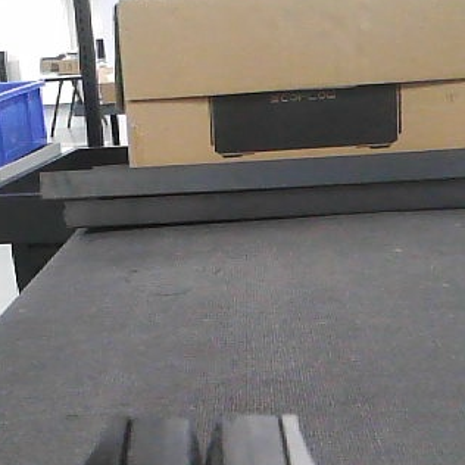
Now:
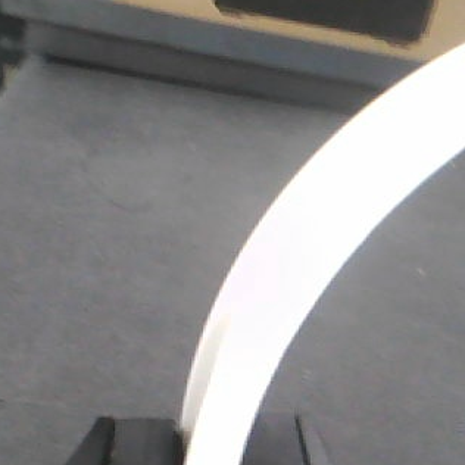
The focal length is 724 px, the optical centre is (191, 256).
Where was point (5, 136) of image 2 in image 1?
[55, 276]
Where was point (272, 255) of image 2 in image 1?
moved
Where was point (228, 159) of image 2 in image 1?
[252, 255]
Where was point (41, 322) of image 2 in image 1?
[103, 368]
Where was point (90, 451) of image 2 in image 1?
on the gripper
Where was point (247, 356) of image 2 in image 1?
moved
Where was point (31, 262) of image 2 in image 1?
[88, 337]
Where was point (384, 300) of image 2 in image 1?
[416, 306]
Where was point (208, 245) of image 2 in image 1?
[244, 302]
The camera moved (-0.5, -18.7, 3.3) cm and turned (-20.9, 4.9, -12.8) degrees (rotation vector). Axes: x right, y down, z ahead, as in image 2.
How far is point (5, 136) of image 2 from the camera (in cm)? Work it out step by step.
Same point in image 1: (55, 276)
Lens distortion: small
Corrected for the turn = (55, 276) rotated by (20.9, -4.9, 12.8) degrees = (8, -40)
Shift in y = -40 - 136 = -176 px
Pixels from centre = -40 - 256 = -296 px
Depth = (focal length × move down - pixels from centre × move ahead) / shift = (724 × (-18.7) - (-296) × 3.3) / (-176) = (-13538.8 - (-976.8)) / (-176) = -12562 / (-176) = 71.4 cm
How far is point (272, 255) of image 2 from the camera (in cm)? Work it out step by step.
Same point in image 1: it moved, so can't triangulate
Depth ≈ 9.3 cm
